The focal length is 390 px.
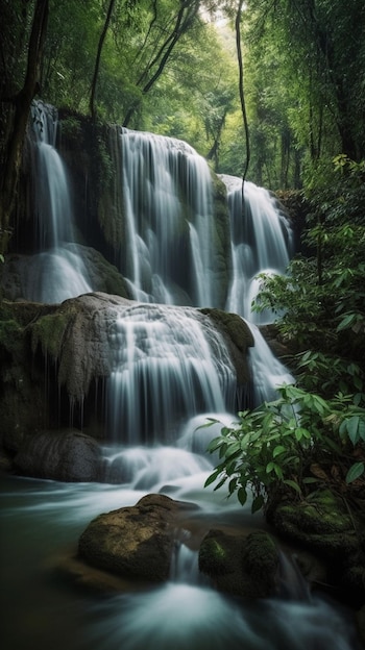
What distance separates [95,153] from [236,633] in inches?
432

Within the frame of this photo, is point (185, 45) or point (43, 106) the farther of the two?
point (185, 45)

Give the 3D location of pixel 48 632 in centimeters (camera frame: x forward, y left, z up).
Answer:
(210, 71, -164)

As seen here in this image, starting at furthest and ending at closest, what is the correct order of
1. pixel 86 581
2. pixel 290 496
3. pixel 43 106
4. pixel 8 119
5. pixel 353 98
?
pixel 43 106 → pixel 353 98 → pixel 8 119 → pixel 290 496 → pixel 86 581

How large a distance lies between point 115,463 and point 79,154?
28.4 ft

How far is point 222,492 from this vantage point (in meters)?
4.29

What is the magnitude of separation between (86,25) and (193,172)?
190 inches

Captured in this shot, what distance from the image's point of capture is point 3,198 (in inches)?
180

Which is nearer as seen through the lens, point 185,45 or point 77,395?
point 77,395

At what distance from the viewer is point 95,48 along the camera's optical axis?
11.3 metres

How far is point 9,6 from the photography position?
498cm

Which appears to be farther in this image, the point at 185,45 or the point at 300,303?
the point at 185,45

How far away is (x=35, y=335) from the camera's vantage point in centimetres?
559

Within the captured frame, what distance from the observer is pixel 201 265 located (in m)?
12.5

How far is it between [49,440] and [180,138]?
2293 centimetres

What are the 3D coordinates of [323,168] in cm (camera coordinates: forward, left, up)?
(609, -218, 243)

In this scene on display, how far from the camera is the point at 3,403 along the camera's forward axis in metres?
5.53

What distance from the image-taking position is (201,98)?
2011 centimetres

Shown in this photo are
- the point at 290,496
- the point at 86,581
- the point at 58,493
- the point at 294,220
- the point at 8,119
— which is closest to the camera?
the point at 86,581

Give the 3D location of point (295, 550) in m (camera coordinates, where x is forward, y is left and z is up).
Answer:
(2.60, -0.75, -1.49)

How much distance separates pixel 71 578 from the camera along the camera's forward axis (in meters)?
2.53

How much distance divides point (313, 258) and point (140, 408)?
13.6 ft

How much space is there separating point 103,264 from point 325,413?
8.39 metres
